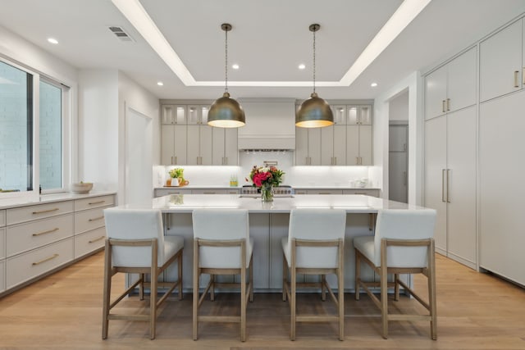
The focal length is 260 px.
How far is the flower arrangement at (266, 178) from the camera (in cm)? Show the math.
Edges: (249, 176), (283, 176)
Actual size ~ 34.7 cm
Apparent size = 283 - 249 = 34 px
Depth = focal length * actual size / apparent size = 260 * 34.7 / 34 = 265.4 cm
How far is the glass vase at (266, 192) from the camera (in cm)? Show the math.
Edges: (267, 183), (267, 202)
Actual size ~ 18.4 cm
Apparent size = 202 - 183 = 19 px
Depth = focal length * actual size / apparent size = 260 * 18.4 / 19 = 251.8 cm
